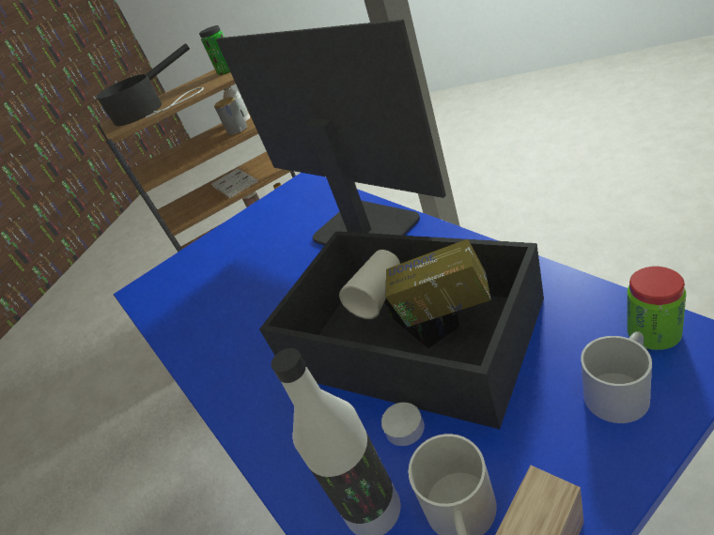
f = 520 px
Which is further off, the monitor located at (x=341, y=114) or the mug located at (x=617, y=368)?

the monitor

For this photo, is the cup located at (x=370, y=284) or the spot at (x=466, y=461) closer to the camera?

the spot at (x=466, y=461)

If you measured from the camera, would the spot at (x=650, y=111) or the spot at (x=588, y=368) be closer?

the spot at (x=588, y=368)

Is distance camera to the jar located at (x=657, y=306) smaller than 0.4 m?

no

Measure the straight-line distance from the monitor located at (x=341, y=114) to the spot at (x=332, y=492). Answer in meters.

0.676 m

